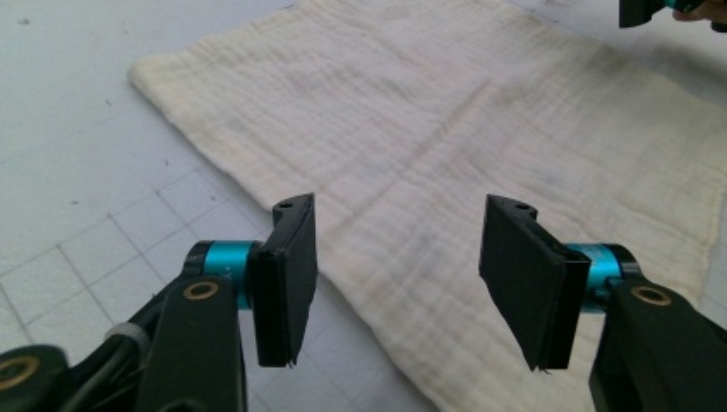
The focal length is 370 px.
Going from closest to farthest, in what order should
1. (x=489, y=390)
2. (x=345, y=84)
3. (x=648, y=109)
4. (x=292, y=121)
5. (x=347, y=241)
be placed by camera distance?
(x=489, y=390) < (x=347, y=241) < (x=292, y=121) < (x=345, y=84) < (x=648, y=109)

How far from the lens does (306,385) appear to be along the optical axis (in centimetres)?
12.1

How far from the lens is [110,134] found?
0.178 metres

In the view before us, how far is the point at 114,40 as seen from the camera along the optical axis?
0.745 feet

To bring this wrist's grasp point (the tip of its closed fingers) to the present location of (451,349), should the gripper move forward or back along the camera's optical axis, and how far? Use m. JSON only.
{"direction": "forward", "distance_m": 0.022}

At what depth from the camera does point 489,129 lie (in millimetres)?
223

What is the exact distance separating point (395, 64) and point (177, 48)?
5.52 inches

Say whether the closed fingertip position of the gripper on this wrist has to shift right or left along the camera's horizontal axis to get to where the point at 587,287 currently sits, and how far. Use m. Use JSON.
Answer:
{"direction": "right", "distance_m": 0.034}

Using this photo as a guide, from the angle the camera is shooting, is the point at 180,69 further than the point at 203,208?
Yes

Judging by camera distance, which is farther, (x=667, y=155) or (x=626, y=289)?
(x=667, y=155)

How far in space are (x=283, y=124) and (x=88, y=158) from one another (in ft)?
0.298

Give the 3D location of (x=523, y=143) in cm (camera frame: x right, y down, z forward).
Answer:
(9.6, -3.7, 22.1)

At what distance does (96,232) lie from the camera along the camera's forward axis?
145mm

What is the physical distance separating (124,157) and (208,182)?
0.043m

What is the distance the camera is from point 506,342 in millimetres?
139

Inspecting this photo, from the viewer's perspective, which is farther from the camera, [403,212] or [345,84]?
[345,84]

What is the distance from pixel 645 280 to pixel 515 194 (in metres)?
0.126

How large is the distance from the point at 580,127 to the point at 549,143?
0.034 meters

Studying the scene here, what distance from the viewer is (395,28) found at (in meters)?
0.284

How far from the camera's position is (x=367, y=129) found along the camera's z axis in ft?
0.678

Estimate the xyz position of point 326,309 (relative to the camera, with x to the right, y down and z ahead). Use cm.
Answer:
(-1.3, 3.9, 13.8)

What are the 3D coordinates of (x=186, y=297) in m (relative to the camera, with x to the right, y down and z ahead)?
(-0.031, 0.016, 0.064)

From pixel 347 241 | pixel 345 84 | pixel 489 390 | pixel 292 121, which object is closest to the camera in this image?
pixel 489 390

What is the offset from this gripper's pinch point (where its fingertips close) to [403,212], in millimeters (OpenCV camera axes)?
(9, -3, 61)

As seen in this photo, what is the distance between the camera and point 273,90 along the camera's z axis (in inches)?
8.47

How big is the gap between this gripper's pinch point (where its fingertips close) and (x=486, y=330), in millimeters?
62

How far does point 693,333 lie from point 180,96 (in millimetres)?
222
